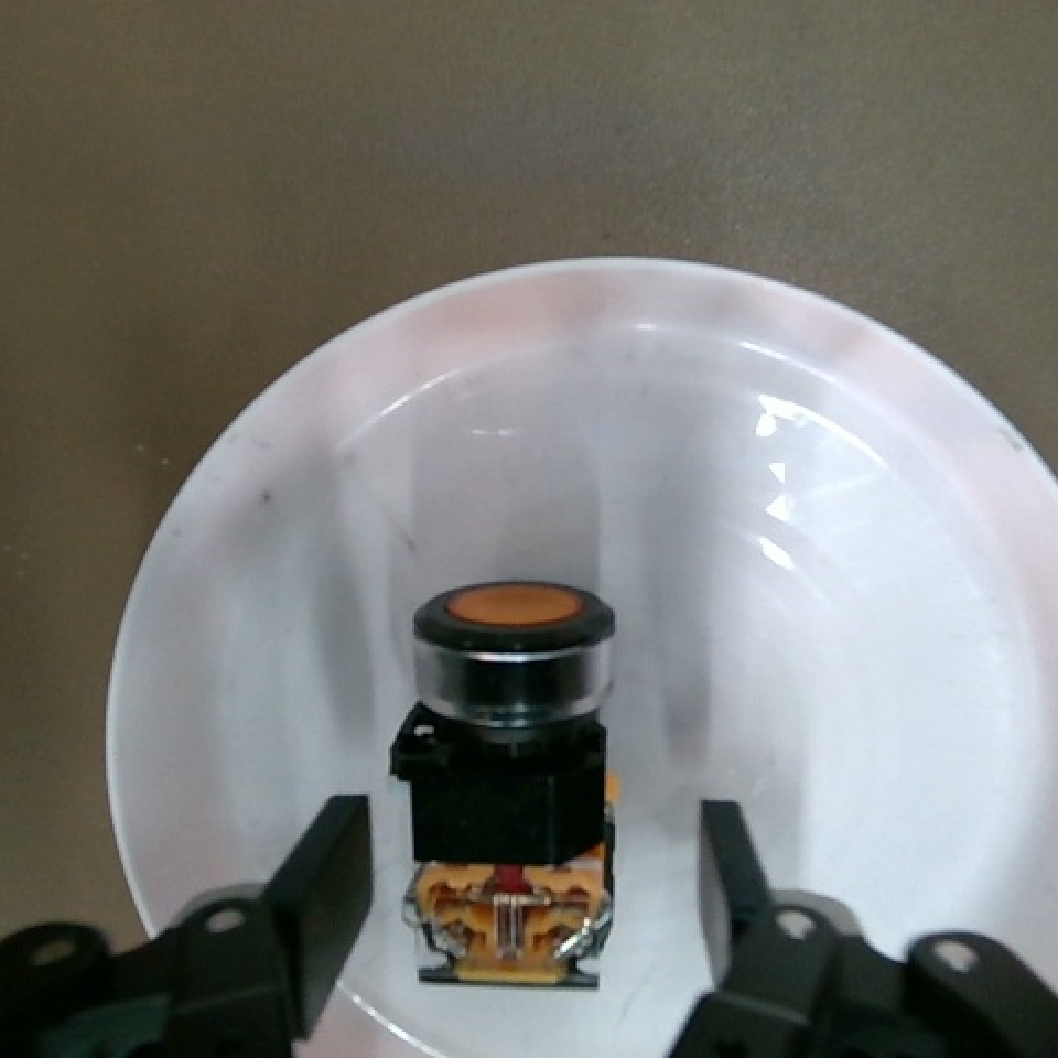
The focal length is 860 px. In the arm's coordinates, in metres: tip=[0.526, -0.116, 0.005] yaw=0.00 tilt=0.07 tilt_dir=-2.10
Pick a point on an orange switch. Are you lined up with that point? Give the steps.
Orange switch: at (510, 759)
Going straight down, the gripper lands at: (539, 842)
Offset right in the image ≈ -0.004 m
Offset up in the image ≈ 0.024 m
Image right, in the arm's axes = (cos(yaw), sin(yaw)) = (cos(0.00), sin(0.00)) = (1.000, 0.000)
Image up, in the arm's axes = (-sin(yaw), cos(yaw)) = (0.000, 1.000)
Move = offset right * image right + offset up * image up = -0.004 * (1.000, 0.000) + 0.024 * (0.000, 1.000) = (-0.004, 0.024) m
Goal = tip + move = (0.526, -0.116) + (-0.004, 0.024) = (0.522, -0.092) m
Distance to move = sqrt((-0.004)^2 + 0.024^2) = 0.024 m
Lined up (within 0.02 m)? 0.024 >= 0.02, so no
